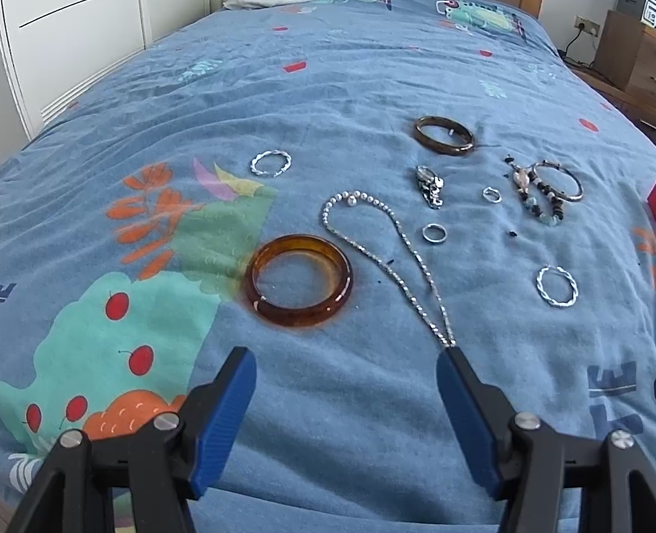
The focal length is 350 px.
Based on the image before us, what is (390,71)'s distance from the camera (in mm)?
513

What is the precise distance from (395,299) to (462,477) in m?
0.128

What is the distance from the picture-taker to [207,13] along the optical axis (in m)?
1.567

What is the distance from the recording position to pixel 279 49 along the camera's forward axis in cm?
59.1

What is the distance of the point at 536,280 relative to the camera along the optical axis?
243mm

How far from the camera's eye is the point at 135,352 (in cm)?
20.9

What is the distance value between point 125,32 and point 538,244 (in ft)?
5.047

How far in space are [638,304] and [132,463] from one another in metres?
0.360

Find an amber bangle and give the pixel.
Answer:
(299, 280)

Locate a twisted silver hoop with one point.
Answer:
[557, 284]

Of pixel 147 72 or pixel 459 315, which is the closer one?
pixel 459 315

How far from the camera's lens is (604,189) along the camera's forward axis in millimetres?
330

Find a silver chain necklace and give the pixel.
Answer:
[389, 253]

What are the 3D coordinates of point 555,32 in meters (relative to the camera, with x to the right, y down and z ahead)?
(1.246, -1.307, 1.304)

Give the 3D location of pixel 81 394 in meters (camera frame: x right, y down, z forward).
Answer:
(-0.170, 0.087, 0.183)

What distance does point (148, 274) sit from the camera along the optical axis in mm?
251

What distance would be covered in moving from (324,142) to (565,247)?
0.854ft

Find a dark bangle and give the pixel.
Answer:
[444, 135]

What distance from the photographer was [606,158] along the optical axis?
39.3 centimetres

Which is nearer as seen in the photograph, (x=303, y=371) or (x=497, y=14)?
(x=303, y=371)

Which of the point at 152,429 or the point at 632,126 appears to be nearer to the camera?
the point at 152,429
